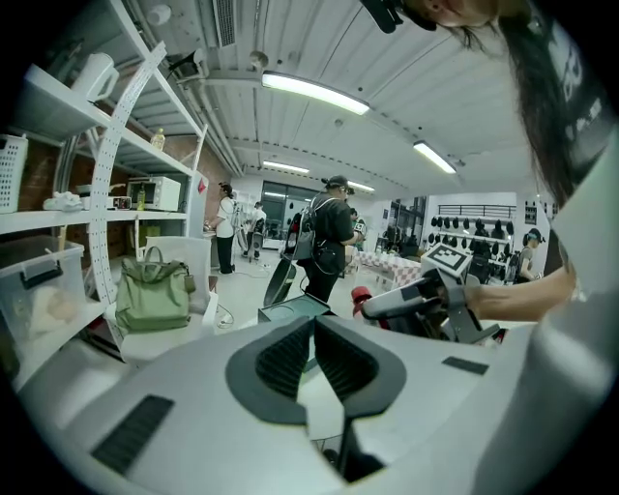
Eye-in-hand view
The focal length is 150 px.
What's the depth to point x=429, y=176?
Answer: 2.90 metres
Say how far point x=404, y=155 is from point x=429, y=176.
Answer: 1.19 metres
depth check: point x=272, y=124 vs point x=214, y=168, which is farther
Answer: point x=214, y=168
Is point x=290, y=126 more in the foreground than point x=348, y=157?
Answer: yes
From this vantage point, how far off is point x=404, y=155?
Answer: 2.44 metres
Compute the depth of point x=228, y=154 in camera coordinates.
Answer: 2.76 metres
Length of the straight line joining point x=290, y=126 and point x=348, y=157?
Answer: 1.56 metres
